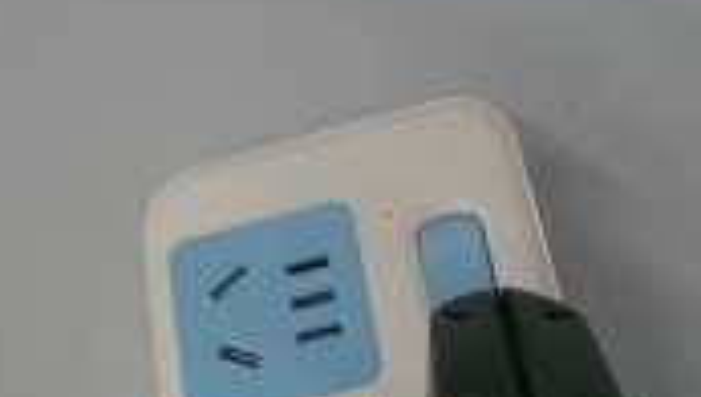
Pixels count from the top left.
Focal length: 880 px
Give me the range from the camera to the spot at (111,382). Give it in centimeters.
18.2 cm or so.
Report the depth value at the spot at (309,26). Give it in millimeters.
I'd estimate 205 mm.
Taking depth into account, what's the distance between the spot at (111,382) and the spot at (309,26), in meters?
Just about 0.089 m.
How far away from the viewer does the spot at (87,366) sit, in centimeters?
Close to 18.5 cm.
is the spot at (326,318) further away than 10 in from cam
no
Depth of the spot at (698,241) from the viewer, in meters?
That's 0.168 m.
